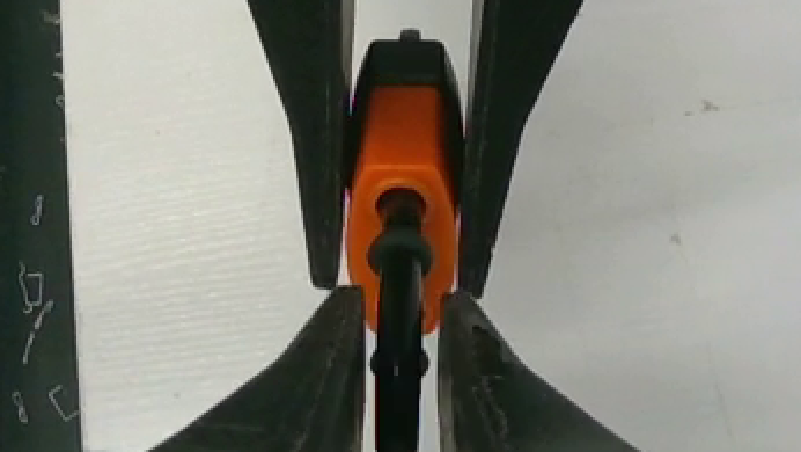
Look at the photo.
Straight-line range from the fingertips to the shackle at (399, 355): 15 mm.
